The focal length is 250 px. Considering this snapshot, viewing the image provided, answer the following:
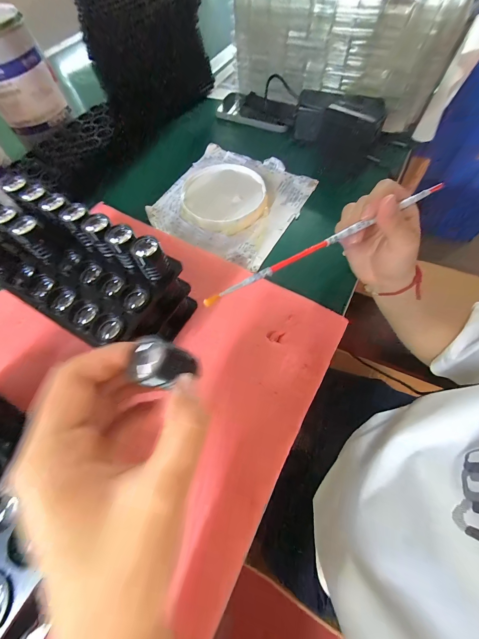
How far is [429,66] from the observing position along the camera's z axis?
36.4 cm

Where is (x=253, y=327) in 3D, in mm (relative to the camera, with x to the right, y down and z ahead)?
(15, 9, 269)

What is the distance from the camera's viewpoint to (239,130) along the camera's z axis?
488 mm

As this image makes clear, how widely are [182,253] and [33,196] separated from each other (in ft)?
0.508

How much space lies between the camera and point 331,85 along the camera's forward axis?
42.8cm

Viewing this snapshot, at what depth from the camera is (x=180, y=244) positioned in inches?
13.15

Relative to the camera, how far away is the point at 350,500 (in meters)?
0.310

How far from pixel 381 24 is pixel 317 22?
0.091m

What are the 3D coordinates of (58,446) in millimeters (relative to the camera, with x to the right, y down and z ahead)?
(-72, 50, 100)

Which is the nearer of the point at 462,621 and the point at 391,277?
the point at 462,621

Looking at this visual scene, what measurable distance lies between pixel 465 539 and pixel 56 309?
1.178ft

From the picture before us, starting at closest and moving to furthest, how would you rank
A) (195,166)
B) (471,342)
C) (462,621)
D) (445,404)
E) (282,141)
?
1. (462,621)
2. (445,404)
3. (471,342)
4. (195,166)
5. (282,141)

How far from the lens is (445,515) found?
198 mm

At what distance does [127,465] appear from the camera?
10.8cm

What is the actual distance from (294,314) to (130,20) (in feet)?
1.675

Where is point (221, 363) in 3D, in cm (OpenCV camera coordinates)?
(-1.9, 4.6, 26.3)

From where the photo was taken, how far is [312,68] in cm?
41.9

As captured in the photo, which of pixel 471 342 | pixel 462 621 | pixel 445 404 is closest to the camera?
pixel 462 621

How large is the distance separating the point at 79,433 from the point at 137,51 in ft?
1.915

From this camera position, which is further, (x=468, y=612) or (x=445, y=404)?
(x=445, y=404)

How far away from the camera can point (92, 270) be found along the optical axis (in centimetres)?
22.9

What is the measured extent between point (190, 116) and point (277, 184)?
0.937ft

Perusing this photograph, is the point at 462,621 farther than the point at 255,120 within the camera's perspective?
No
